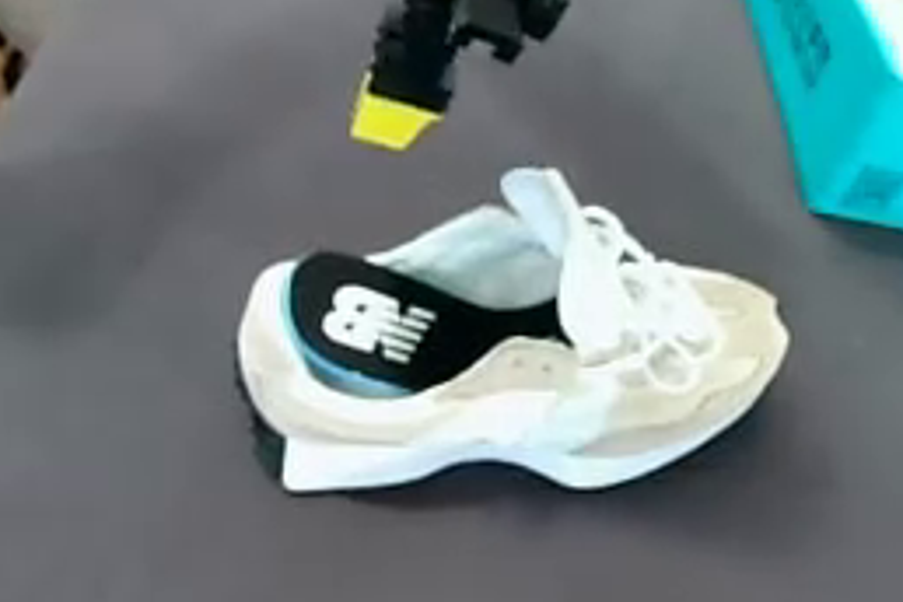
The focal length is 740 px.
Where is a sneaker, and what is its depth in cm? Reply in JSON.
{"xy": [516, 362], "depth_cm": 30.0}
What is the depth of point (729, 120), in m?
0.526
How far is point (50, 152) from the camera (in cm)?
46.6
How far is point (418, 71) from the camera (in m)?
0.222
